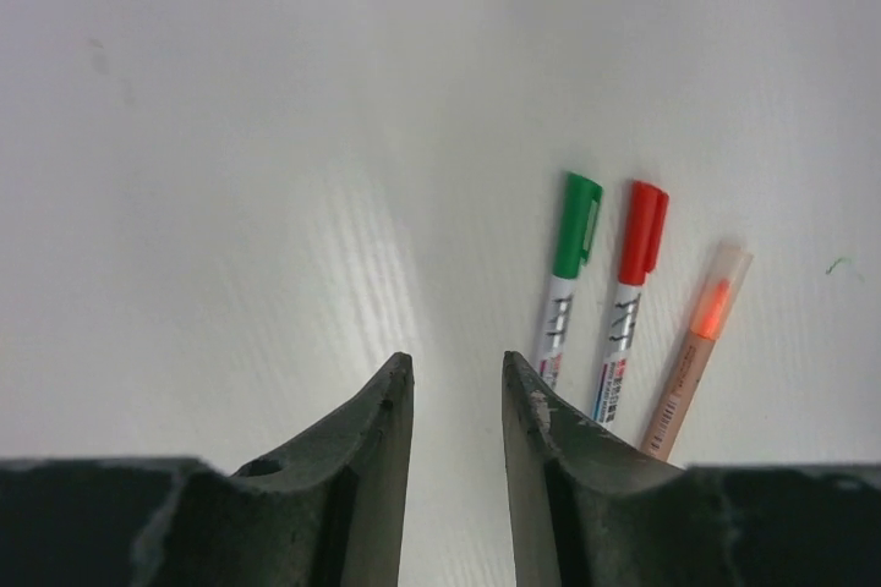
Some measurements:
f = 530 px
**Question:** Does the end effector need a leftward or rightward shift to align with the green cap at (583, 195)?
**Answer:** right

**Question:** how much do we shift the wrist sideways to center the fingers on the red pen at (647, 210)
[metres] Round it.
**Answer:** 0.07 m to the right

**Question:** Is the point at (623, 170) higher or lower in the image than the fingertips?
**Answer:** higher

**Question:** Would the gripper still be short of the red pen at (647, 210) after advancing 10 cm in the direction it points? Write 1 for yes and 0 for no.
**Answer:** 0

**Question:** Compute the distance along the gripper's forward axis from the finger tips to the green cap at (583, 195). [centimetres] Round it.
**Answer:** 8 cm

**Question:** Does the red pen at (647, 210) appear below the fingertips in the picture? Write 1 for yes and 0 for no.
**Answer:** 0

